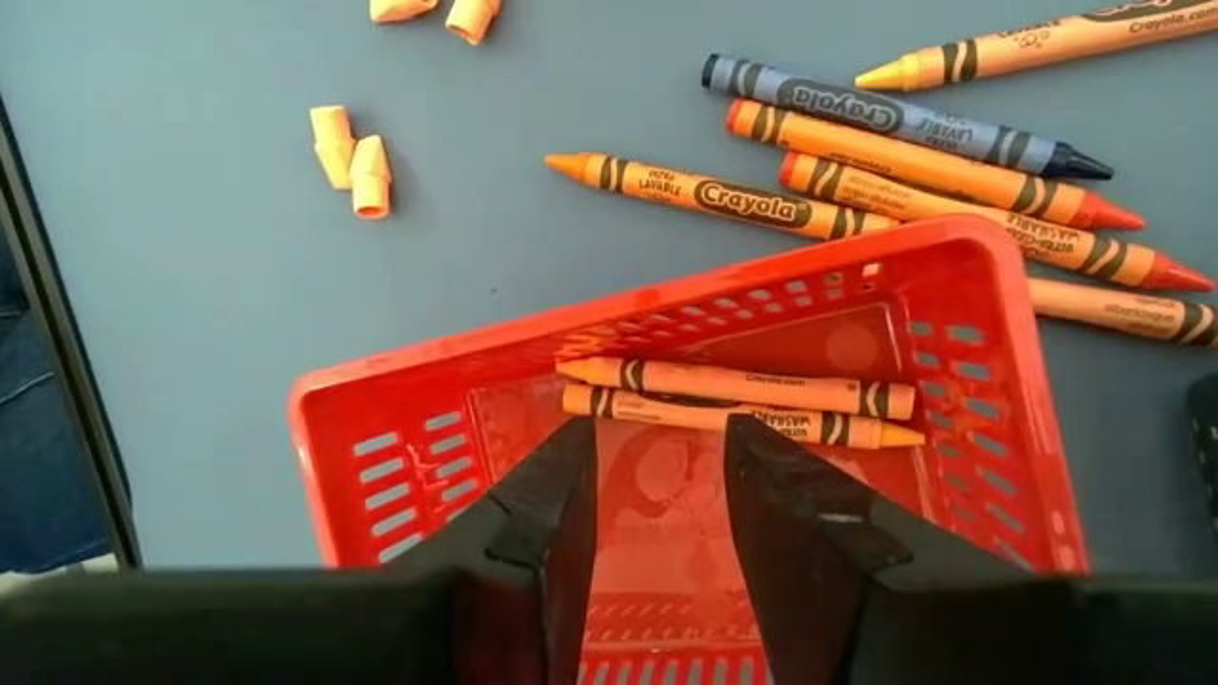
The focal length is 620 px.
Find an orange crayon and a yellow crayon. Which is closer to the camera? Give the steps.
Orange crayon: pixel (1051, 200), depth ≈ 13.3 cm
Yellow crayon: pixel (682, 411), depth ≈ 15.7 cm
Compare the depths: 13.3 < 15.7
Closer: orange crayon
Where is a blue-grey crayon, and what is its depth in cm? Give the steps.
Position in the image: (992, 143)
Edges: (703, 69), (1112, 174)
Size in pixels = √((1112 − 703)² + (174 − 69)²) = 422 px
Actual size ≈ 9.2 cm
Depth = focal length × actual size / size in pixels = 620 × 9.2 / 422 = 13.5 cm
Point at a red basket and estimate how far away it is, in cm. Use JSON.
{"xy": [895, 305], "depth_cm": 14.6}
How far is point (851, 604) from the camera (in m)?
0.065
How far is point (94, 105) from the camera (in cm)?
23.0
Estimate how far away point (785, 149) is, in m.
0.152
